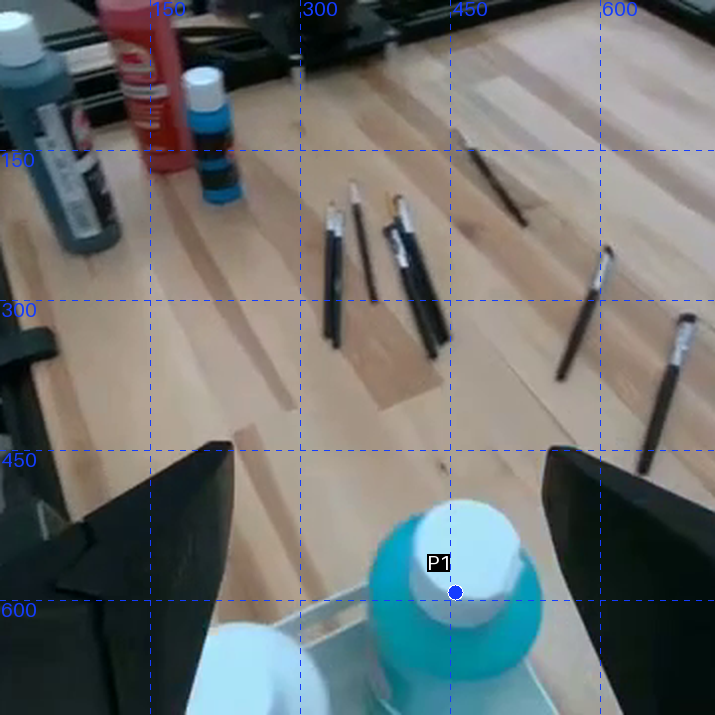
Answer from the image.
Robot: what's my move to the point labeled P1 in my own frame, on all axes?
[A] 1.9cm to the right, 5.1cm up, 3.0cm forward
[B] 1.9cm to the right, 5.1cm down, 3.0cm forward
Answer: [B]
